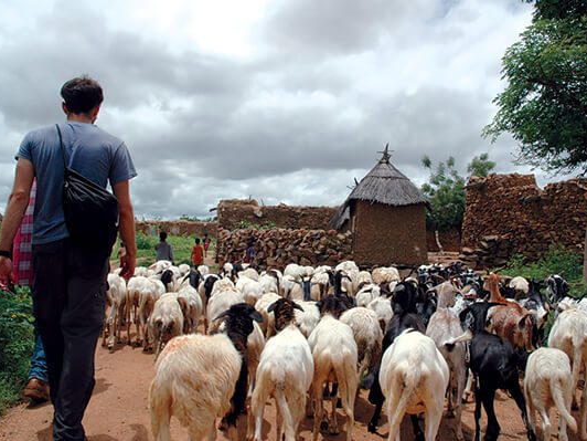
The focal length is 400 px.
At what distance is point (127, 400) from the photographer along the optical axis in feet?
15.7

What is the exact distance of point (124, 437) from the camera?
12.9 ft

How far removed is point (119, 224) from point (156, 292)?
483 centimetres

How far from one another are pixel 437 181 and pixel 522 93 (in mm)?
23326

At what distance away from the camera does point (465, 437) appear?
168 inches

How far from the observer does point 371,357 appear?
5.03m

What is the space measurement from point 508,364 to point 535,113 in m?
8.63

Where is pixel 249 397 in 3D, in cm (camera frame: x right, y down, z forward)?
(-51, 209, 479)

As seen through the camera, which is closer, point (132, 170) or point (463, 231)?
point (132, 170)

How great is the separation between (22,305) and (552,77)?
11.8 m

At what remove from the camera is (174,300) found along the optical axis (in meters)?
6.17

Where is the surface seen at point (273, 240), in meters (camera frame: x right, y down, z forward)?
(-0.73, 0.73, 14.69)

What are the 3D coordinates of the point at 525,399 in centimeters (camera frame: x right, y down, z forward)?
(234, 180, 397)

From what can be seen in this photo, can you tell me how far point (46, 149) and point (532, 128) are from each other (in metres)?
10.8

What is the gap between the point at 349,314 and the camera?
510 cm

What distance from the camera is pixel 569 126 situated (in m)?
9.58

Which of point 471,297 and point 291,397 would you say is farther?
point 471,297

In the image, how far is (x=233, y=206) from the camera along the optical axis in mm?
19797

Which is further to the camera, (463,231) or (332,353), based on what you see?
(463,231)

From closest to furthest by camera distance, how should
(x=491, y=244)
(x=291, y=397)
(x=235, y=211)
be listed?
(x=291, y=397) < (x=491, y=244) < (x=235, y=211)

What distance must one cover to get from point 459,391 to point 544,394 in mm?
793

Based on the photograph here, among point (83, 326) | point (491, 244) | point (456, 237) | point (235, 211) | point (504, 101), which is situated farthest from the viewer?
point (456, 237)

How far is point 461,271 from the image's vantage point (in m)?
10.8
